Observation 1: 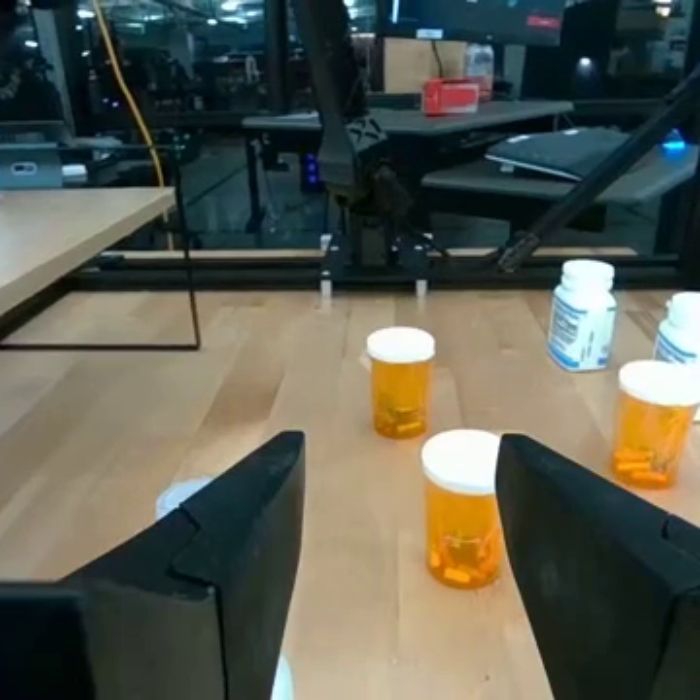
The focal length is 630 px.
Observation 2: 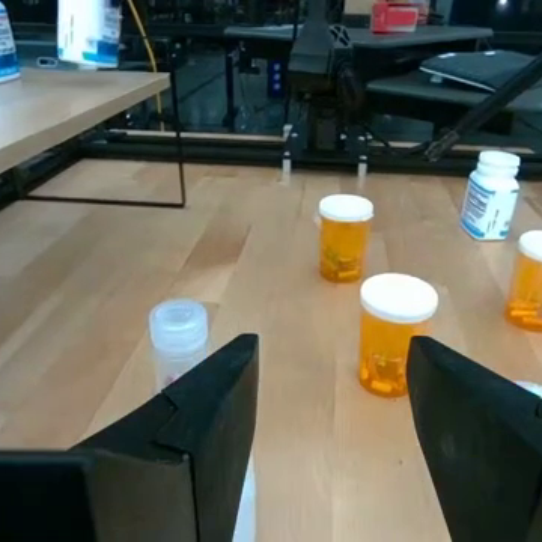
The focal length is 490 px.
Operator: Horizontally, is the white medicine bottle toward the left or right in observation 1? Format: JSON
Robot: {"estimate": "right"}
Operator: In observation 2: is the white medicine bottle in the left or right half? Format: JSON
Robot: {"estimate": "left"}
